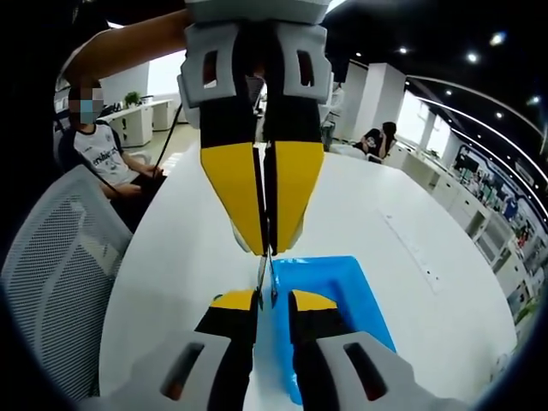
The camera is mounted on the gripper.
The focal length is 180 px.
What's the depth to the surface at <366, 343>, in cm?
About 4.9 centimeters.

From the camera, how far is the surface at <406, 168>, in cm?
The depth is 239.4 centimeters.

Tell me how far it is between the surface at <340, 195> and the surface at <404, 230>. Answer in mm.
Roughly 211 millimeters.

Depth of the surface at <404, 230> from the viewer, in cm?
Approximately 39.8 centimeters.

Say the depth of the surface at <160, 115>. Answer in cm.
I'd say 298.2 centimeters.

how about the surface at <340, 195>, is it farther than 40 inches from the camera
no

